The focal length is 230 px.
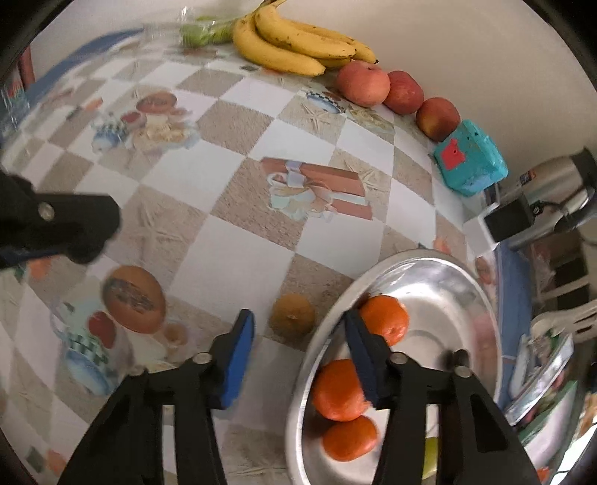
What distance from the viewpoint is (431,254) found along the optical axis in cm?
15.7

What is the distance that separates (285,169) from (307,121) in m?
0.077

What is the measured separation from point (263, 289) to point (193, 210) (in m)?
0.075

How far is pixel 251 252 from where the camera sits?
0.152 meters

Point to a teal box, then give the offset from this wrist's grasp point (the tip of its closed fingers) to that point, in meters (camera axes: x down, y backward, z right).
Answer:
(472, 164), offset (-0.154, -0.082, 0.221)

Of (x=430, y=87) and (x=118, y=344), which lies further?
(x=430, y=87)

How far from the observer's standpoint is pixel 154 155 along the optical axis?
15.2 cm

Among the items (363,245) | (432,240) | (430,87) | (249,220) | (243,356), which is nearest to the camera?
(243,356)

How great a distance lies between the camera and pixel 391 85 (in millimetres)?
249

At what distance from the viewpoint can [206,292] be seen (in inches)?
5.33

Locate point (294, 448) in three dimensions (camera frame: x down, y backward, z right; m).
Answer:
(0.100, -0.089, -0.001)

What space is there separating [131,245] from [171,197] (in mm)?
46

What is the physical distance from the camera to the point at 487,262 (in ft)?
0.792

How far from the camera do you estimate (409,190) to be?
0.220 m

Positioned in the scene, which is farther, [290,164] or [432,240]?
[432,240]

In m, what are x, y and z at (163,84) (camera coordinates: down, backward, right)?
(-0.205, -0.179, -0.159)

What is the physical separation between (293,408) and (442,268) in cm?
15.5

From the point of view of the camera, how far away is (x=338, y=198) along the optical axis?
18.7 centimetres

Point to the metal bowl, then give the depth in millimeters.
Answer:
[466,283], 170 millimeters
